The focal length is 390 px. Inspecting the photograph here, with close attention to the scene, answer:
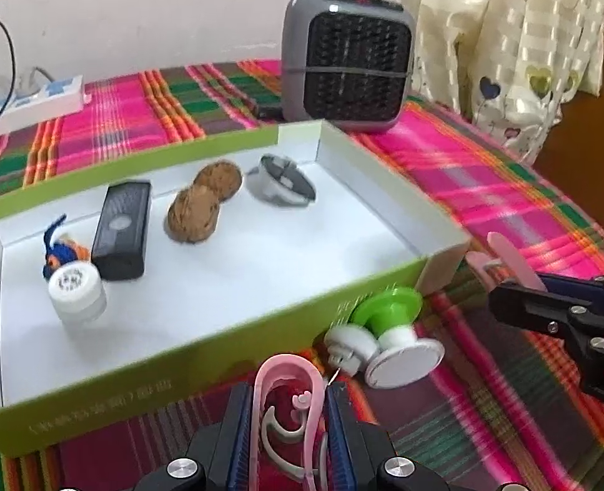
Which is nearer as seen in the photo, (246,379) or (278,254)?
(246,379)

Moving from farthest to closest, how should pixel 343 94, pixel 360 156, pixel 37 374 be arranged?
pixel 343 94 > pixel 360 156 > pixel 37 374

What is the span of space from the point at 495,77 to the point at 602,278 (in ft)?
2.201

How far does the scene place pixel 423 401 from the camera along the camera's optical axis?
0.507 feet

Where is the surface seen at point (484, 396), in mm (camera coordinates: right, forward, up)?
(88, 159, -69)

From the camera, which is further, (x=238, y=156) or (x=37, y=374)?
(x=238, y=156)

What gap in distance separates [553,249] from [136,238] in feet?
0.972

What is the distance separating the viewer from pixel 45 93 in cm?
34.3

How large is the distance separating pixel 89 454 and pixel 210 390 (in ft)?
0.191

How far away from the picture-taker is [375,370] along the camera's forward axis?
0.144 meters

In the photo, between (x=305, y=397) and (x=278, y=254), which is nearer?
(x=305, y=397)

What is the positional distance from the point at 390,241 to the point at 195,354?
147 millimetres

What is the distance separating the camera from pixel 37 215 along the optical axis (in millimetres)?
196

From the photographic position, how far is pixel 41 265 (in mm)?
184

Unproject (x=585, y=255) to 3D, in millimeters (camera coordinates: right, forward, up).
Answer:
(244, 267, 0)

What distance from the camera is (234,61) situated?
529 millimetres

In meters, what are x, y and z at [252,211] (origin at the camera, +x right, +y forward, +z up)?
(-0.031, 0.239, 0.022)

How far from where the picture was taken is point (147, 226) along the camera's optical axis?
0.195 meters

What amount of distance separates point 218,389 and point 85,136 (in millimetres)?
286

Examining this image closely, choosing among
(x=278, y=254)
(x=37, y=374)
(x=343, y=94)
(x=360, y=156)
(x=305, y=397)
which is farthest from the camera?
(x=343, y=94)

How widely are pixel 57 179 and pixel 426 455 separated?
0.790ft

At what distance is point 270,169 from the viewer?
0.774 ft

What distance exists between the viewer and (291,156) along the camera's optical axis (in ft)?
0.923
